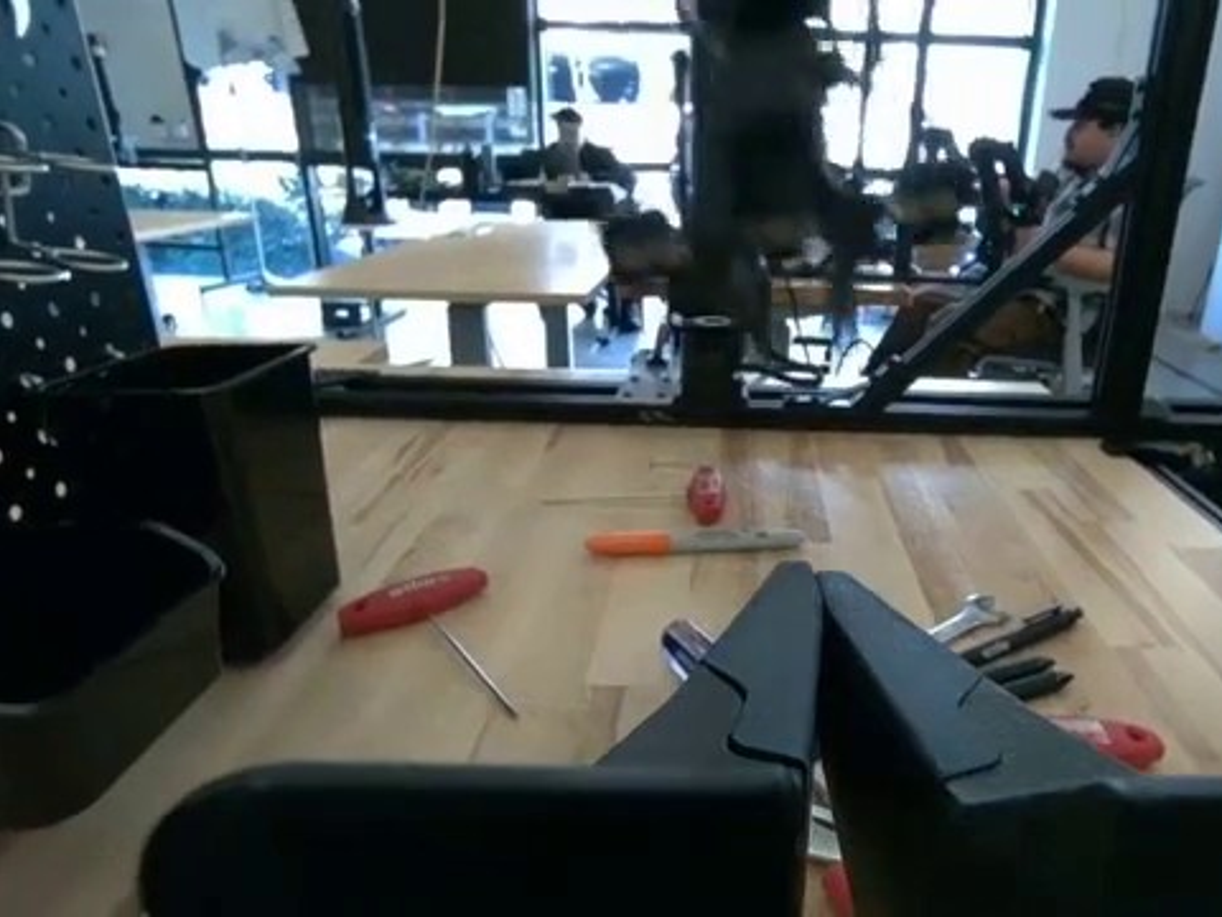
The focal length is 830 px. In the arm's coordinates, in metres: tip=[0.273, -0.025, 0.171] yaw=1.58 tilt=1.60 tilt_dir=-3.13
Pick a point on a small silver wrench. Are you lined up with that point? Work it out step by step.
Small silver wrench: at (976, 615)
Going straight down, the gripper lands: below the picture
Error right in the picture: about 0.126 m
Error up in the picture: about 0.313 m
Picture right, in the arm's axes = (cos(yaw), sin(yaw)) = (cos(1.58), sin(1.58)) = (-0.009, 1.000)
Picture up, in the arm's axes = (-sin(yaw), cos(yaw)) = (-1.000, -0.009)
Move = error right * picture right + error up * picture up = 0.126 * (-0.009, 1.000) + 0.313 * (-1.000, -0.009) = (-0.314, 0.123) m
Target = tip + move = (0.273, -0.025) + (-0.314, 0.123) = (-0.041, 0.098) m
Distance to move = sqrt((-0.314)^2 + 0.123^2) = 0.337 m
Lined up (within 0.02 m)? 0.337 >= 0.02, so no
